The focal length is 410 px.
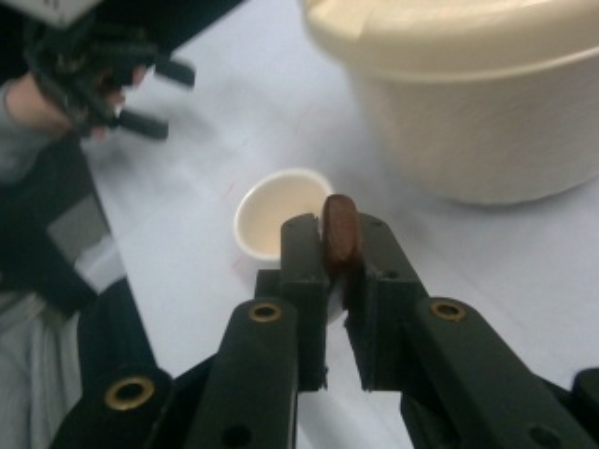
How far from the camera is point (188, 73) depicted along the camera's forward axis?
1.277ft

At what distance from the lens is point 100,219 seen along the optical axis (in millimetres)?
1321

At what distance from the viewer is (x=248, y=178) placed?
0.366 m

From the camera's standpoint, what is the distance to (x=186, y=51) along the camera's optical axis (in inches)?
20.88

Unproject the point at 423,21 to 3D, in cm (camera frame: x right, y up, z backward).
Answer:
(4.7, 7.8, -15.5)

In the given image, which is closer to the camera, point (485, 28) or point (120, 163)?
point (485, 28)

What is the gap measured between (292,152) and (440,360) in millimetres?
316

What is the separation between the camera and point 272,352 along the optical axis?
0.061 meters

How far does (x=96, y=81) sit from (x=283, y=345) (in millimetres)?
394

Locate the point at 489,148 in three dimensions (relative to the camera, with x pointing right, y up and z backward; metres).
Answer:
(0.095, 0.038, -0.204)

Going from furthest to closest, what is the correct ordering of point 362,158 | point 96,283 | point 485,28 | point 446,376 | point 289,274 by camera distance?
point 96,283, point 362,158, point 485,28, point 289,274, point 446,376

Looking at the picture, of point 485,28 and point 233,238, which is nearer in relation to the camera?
point 485,28

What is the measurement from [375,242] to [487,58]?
0.103 meters

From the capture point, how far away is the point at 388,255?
87mm

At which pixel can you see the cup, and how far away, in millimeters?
[279,210], 271 millimeters

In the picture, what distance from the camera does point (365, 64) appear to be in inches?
7.00

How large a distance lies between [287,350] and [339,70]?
384 millimetres

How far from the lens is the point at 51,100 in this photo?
346mm
